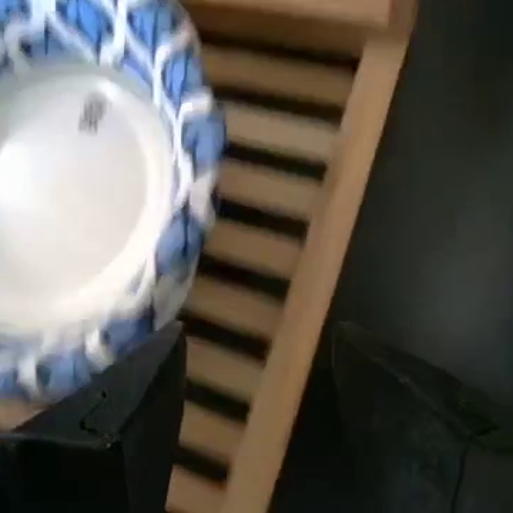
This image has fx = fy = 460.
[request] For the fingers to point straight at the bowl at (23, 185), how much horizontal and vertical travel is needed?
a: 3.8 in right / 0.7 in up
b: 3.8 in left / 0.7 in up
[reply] b
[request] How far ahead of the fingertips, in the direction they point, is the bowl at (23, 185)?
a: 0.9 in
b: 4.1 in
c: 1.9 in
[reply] b
